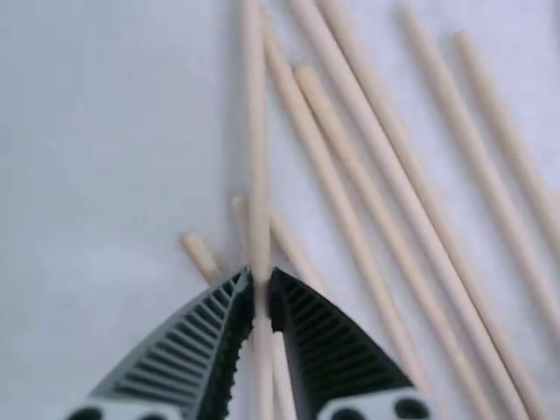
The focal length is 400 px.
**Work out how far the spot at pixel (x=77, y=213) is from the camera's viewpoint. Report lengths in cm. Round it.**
14

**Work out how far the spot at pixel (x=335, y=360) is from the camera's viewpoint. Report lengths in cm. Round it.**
9

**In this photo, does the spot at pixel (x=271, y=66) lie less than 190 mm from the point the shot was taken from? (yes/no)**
yes

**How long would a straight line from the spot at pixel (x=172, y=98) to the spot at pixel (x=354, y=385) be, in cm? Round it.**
10

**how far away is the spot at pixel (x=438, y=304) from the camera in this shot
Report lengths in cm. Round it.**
15

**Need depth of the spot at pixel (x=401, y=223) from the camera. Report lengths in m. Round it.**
0.14

